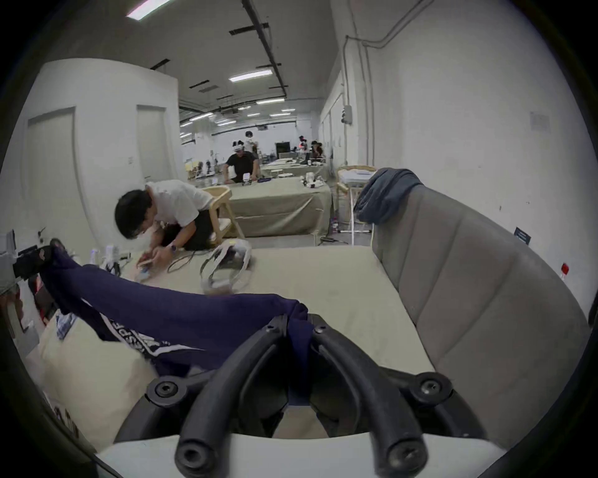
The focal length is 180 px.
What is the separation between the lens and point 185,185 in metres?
0.92

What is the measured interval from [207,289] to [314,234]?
153.6 cm

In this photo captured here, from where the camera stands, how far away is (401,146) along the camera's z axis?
238.4 centimetres

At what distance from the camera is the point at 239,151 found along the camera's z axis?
2.65 metres

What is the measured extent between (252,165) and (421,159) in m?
2.70

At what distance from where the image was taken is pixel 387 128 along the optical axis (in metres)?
2.62

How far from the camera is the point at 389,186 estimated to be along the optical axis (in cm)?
50.8

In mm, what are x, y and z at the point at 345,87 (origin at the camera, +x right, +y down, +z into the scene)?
(1001, -3243, 2786)

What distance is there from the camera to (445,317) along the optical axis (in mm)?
278

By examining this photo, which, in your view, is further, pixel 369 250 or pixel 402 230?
pixel 369 250

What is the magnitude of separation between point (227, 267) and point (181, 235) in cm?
50.4

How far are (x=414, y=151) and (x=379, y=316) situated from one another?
8.769 ft

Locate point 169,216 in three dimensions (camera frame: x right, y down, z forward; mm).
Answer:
(-779, -139, 883)

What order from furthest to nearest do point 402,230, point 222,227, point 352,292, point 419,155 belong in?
point 419,155 → point 222,227 → point 352,292 → point 402,230

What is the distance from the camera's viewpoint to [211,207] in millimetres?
1066

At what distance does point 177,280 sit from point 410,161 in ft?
10.23

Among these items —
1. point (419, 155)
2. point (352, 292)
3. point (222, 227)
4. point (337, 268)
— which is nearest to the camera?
point (352, 292)

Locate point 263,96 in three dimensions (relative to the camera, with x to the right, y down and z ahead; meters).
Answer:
(-1.396, -5.734, 5.470)

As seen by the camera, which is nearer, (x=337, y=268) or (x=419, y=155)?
(x=337, y=268)

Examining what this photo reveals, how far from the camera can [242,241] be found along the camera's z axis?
792 millimetres

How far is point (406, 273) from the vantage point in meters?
0.47

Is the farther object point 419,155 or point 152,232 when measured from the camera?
point 419,155

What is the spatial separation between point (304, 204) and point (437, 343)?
1.72 meters
